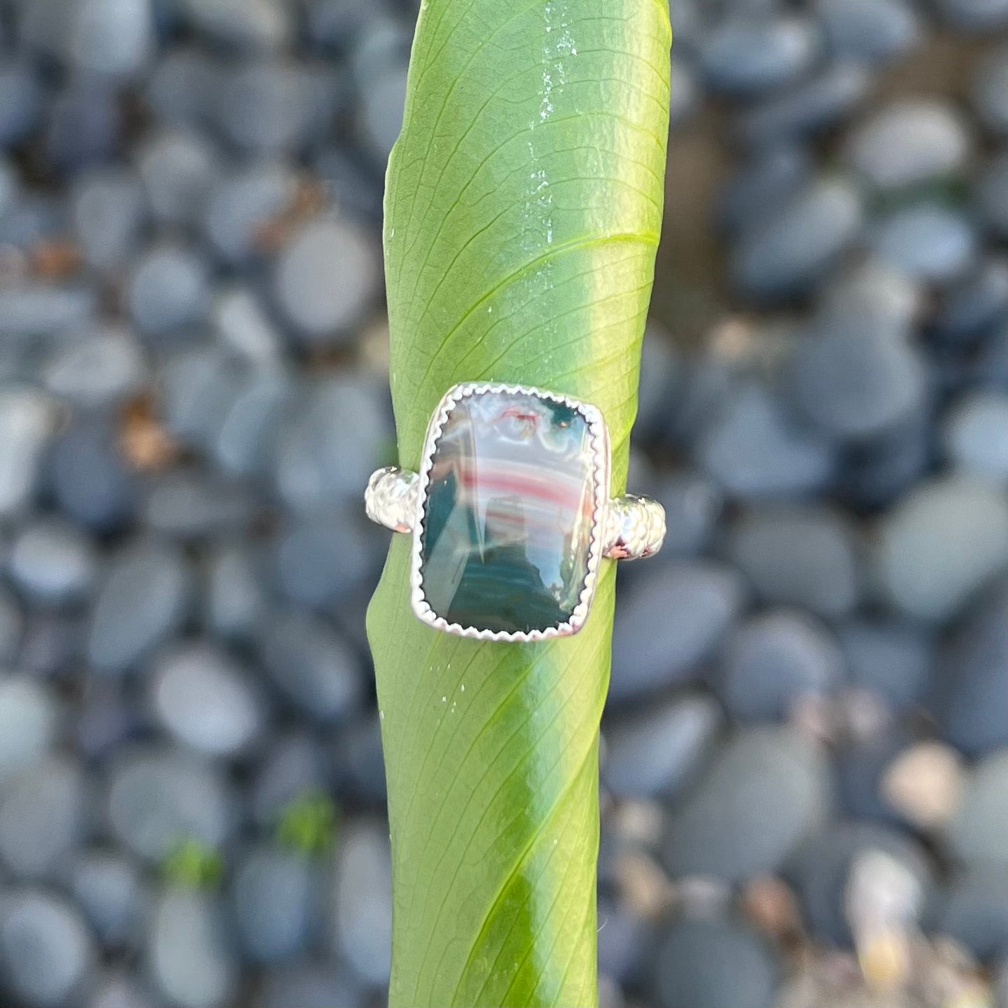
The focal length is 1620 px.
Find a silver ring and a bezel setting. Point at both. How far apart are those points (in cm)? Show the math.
Silver ring: at (511, 513), depth: about 12.0 cm
Bezel setting: at (596, 511), depth: about 12.1 cm
Difference across the image: about 0.6 cm
Depth difference = 12.1 - 12.0 = 0.1 cm
Distance = sqrt(difference across the image^2 + depth difference^2) = sqrt(0.6^2 + 0.1^2) = 0.6 cm
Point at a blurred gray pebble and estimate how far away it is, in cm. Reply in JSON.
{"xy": [364, 900], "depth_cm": 26.6}
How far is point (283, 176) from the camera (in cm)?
36.3
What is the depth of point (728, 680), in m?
0.296
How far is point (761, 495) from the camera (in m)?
0.322
